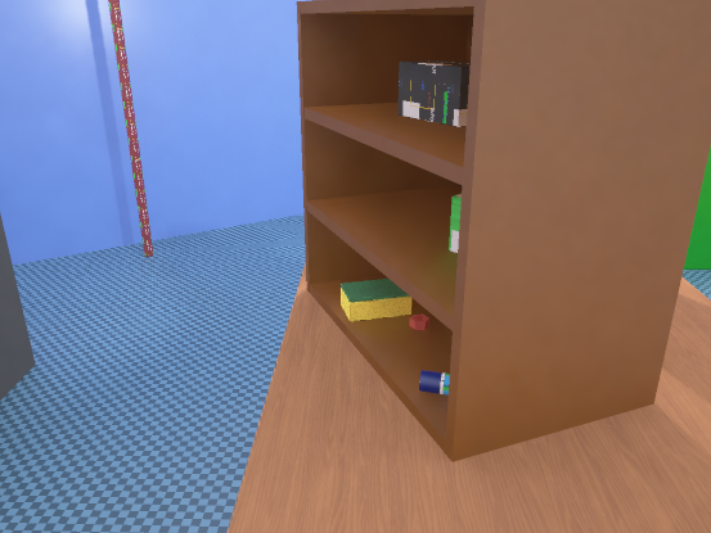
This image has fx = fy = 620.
Input: Can you tell how far the point at column 480, row 202 is from the camera?
Output: 0.561 metres
Input: From the camera, how far is the sponge at column 374, row 299?
Output: 0.938 metres
Input: is the camera less than 0.54 metres away from the battery at column 433, row 382
Write 1 for yes and 0 for no.
Output: 0
Input: Which is at less depth: the point at column 77, row 353 or the point at column 392, row 391?
Output: The point at column 392, row 391
Input: Along the viewing direction, how far away is the box at column 435, row 91?
Output: 0.805 metres
Input: how far the battery at column 433, row 382 from the sponge at column 374, row 299
Output: 0.223 metres
Input: Tell me how far into the scene the point at column 35, row 321 sits, measured from the camera.
Output: 2.584 metres
Input: At what distance from the camera does the point at column 446, row 348 appear?
Output: 0.863 metres
